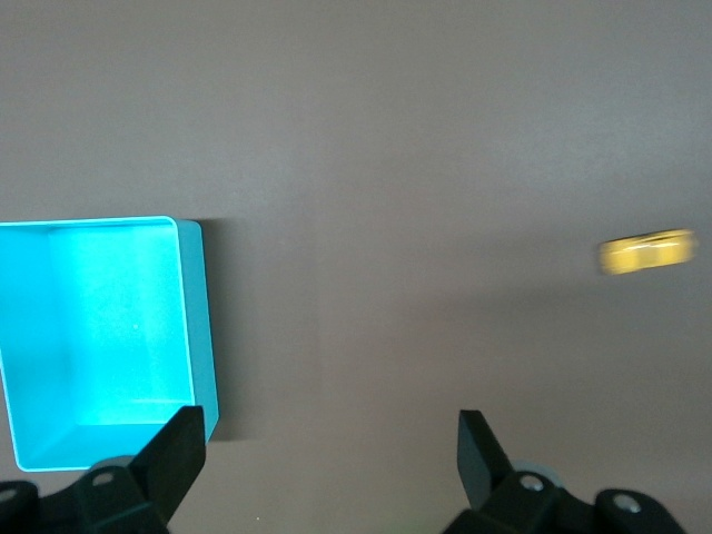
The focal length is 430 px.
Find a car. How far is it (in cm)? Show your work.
Location: (648, 253)
Edge pixels: (644, 235), (650, 269)
Apparent size = √((650 - 644)² + (269 - 235)²) = 35 px
Actual size ≈ 4.9 cm
Distance from the camera = focal length × actual size / apparent size = 430 × 4.9 / 35 = 60.2 cm
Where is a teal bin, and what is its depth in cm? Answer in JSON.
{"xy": [198, 323], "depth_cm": 57.9}
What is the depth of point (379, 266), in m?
0.609
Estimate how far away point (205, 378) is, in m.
0.595
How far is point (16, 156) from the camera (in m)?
0.591
